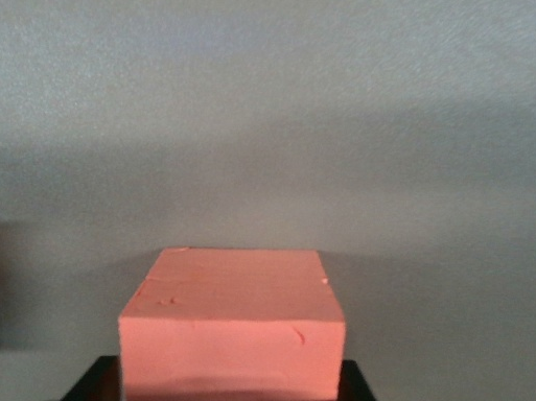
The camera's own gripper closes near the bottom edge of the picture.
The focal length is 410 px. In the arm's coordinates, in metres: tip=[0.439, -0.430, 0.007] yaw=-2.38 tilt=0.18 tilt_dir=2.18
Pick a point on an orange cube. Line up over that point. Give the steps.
Orange cube: pixel (231, 320)
Spot straight below the gripper: (230, 361)
Gap right in the image ~ 0.007 m
Gap up in the image ~ 0.052 m
Image right, in the arm's axes = (cos(yaw), sin(yaw)) = (cos(-2.38), sin(-2.38)) = (-0.724, -0.690)
Image up, in the arm's axes = (-sin(yaw), cos(yaw)) = (0.690, -0.724)
Move = gap right * image right + gap up * image up = 0.007 * (-0.724, -0.690) + 0.052 * (0.690, -0.724) = (0.031, -0.042) m
Target = tip + move = (0.439, -0.430) + (0.031, -0.042) = (0.470, -0.472) m
Distance to move = sqrt(0.031**2 + (-0.042)**2) = 0.052 m
Lined up before the move (within 0.02 m)? 0.052 >= 0.02, so no
